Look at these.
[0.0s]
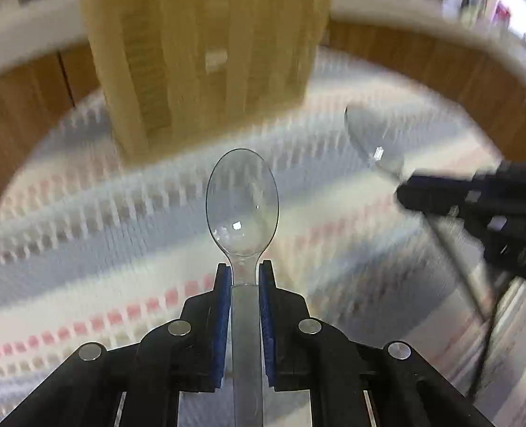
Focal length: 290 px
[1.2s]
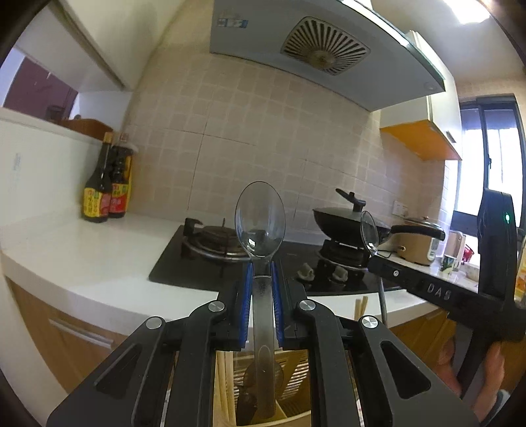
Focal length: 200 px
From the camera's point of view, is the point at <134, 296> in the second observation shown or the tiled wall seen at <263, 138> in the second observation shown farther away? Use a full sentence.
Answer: Ranking the tiled wall seen at <263, 138> in the second observation shown and the point at <134, 296> in the second observation shown by depth, the farther comes out as the tiled wall seen at <263, 138> in the second observation shown.
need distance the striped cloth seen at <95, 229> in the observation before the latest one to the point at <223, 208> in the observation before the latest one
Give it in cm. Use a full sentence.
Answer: Taking depth into account, the striped cloth seen at <95, 229> in the observation before the latest one and the point at <223, 208> in the observation before the latest one are 10.8 cm apart.
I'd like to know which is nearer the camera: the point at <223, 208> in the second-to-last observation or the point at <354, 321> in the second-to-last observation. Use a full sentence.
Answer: Looking at the point at <223, 208> in the second-to-last observation and the point at <354, 321> in the second-to-last observation, what sits nearer the lens is the point at <223, 208> in the second-to-last observation.
